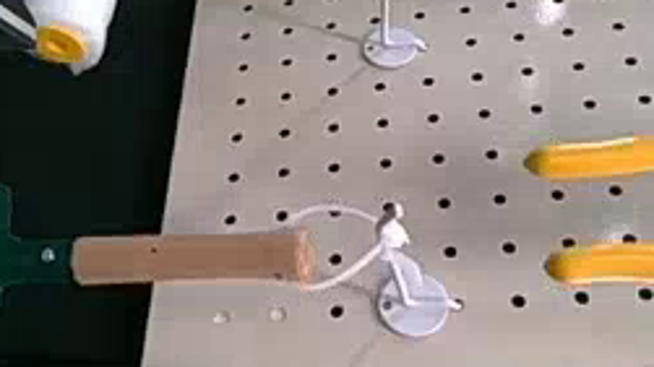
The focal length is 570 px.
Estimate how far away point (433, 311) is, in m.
0.27
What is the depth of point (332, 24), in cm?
37.5
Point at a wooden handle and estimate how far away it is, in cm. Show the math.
Position in the image: (115, 261)
Opposite edges: (74, 259), (311, 256)
Size in pixels = sqrt((311 - 74)**2 + (259 - 256)**2) = 237 px
True size ~ 8.8 cm
Distance = focal length * true size / size in pixels = 570 * 8.8 / 237 = 21.2 cm
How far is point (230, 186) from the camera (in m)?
0.32
